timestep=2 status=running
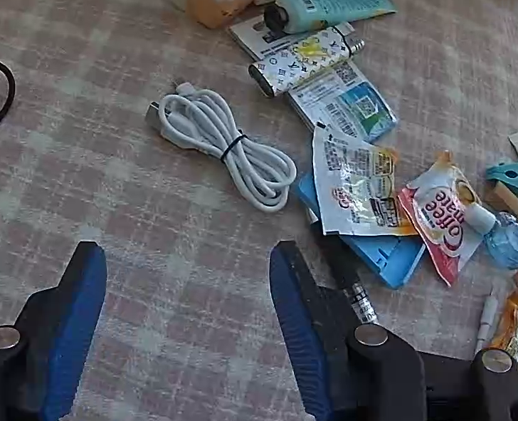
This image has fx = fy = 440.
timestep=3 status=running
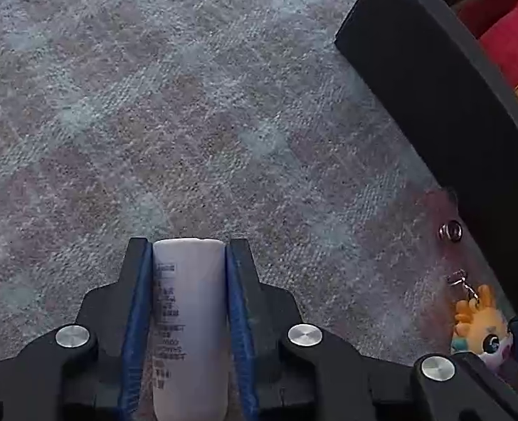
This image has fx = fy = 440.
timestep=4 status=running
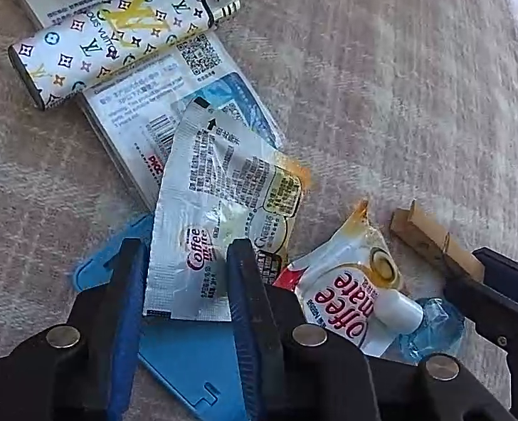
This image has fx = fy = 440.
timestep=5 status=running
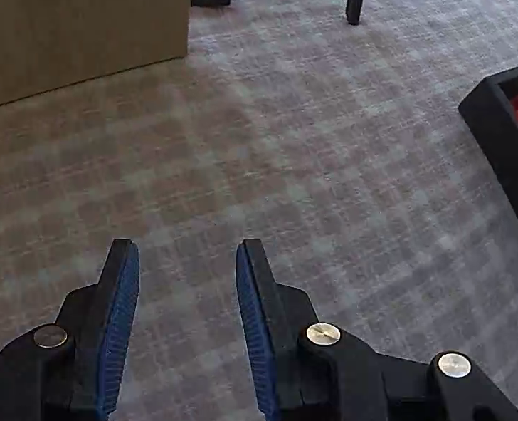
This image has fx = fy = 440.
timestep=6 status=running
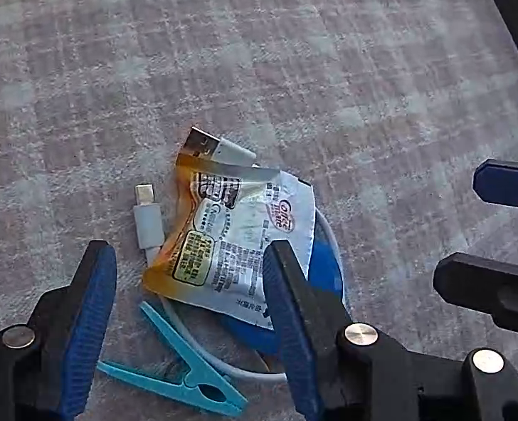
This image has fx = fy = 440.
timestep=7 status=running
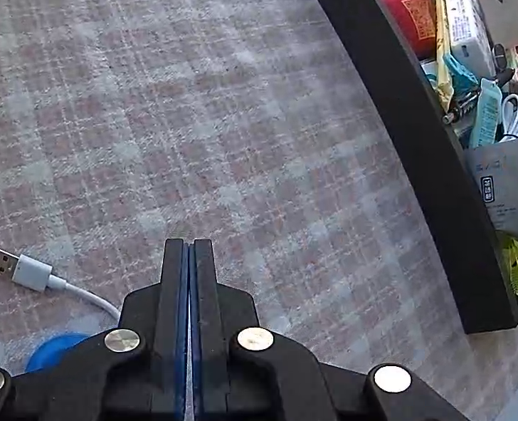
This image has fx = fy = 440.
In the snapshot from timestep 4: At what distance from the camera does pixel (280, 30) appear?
Approximately 16.4cm.

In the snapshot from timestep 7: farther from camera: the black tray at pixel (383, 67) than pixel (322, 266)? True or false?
True.

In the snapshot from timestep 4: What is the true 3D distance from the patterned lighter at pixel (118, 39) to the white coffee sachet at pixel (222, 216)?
Approximately 6.0cm.

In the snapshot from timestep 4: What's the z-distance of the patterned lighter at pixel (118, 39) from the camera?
Approximately 11.4cm.

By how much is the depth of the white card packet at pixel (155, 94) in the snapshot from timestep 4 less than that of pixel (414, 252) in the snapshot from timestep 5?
17.7cm.

